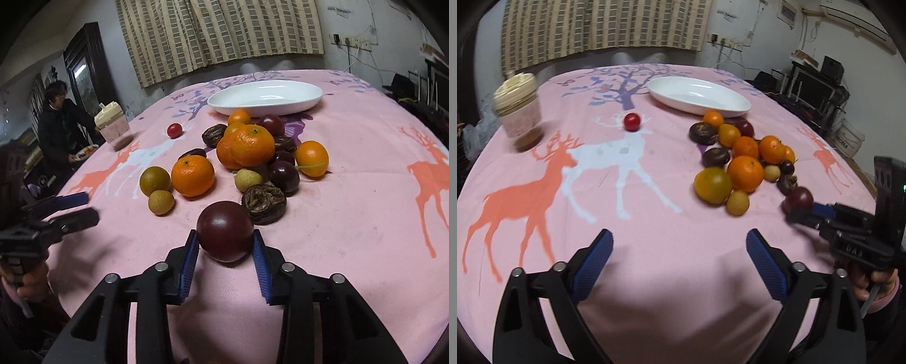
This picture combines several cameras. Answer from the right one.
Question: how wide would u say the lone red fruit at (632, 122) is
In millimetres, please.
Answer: 29

